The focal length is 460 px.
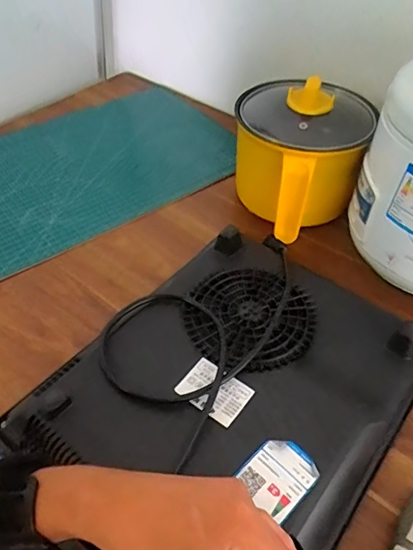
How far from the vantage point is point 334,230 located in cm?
57.5

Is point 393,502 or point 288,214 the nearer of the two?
point 393,502

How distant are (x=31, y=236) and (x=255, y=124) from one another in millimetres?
312

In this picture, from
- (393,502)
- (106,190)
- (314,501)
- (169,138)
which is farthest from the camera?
(169,138)

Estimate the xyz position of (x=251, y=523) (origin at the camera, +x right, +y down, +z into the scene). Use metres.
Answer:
(0.025, 0.137, 0.256)

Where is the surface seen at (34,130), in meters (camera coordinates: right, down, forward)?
(-0.282, -0.237, 0.763)

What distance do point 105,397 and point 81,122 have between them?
53.0cm

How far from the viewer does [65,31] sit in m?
0.79

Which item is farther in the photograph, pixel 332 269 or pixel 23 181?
pixel 23 181

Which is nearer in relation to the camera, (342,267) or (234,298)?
(234,298)

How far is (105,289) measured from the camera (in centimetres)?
52.2

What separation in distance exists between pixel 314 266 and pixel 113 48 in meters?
0.65

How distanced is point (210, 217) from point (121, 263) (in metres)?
0.14

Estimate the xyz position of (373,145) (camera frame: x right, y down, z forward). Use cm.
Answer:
(17.8, -13.9, 49.6)

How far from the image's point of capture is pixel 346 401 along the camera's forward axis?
0.39 m

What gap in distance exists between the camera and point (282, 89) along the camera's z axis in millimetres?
581

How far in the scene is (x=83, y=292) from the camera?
1.696ft

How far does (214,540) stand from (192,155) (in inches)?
21.96

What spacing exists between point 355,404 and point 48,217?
437 millimetres

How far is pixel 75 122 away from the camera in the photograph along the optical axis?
758 mm

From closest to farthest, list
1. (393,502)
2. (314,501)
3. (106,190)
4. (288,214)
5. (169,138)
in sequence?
(314,501) → (393,502) → (288,214) → (106,190) → (169,138)

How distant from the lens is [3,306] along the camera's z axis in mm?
514

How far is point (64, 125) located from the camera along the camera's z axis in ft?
2.48
